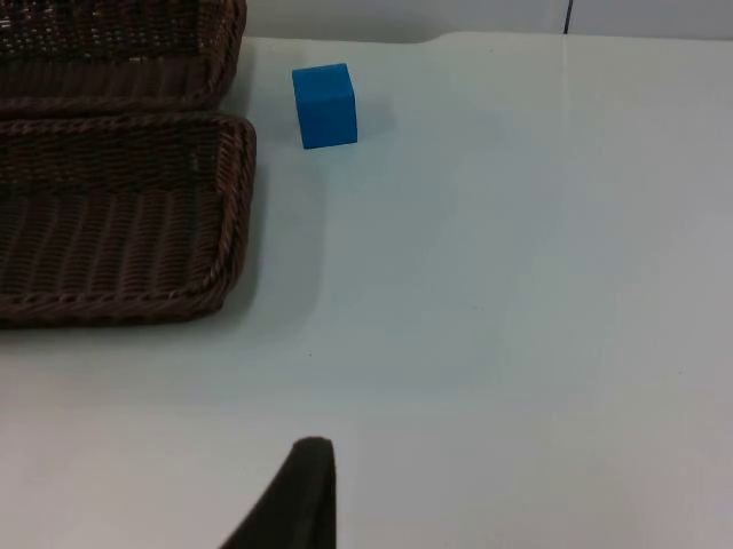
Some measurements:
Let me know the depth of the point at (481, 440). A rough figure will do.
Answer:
It's about 43cm away.
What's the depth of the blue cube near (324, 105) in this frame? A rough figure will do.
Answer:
Roughly 58cm.
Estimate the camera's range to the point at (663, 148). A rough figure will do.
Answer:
60cm, roughly.
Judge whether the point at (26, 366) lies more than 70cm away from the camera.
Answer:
Nope.
